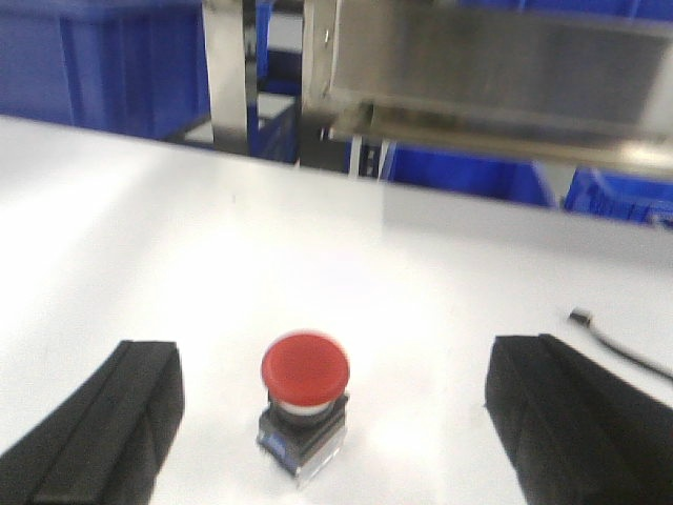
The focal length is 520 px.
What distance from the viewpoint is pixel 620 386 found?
0.089 m

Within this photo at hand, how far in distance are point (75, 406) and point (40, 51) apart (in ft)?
1.839

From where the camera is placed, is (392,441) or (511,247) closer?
(392,441)

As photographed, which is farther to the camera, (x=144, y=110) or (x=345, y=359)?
(x=144, y=110)

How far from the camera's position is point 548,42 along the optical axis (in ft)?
1.079

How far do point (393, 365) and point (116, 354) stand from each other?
0.718 feet

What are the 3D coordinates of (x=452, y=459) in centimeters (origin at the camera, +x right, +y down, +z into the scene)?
(5.6, 10.7, 25.2)

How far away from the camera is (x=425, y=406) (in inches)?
10.89

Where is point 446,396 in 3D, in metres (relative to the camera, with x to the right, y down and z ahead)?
(0.060, 0.086, 0.283)

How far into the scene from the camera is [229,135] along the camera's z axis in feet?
1.769

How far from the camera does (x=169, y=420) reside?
0.101 metres

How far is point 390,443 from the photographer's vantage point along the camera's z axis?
258mm

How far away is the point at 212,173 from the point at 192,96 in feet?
0.764

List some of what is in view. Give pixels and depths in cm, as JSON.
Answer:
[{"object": "steel shelf rail", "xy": [494, 74], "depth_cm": 34.3}, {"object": "red-capped button", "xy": [303, 370], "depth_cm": 20.4}, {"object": "white table", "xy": [159, 233], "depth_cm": 40.1}]

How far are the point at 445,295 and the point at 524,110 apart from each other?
0.443 feet

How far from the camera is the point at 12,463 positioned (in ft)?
0.238

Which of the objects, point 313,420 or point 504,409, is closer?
point 504,409

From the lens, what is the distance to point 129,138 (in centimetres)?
56.3
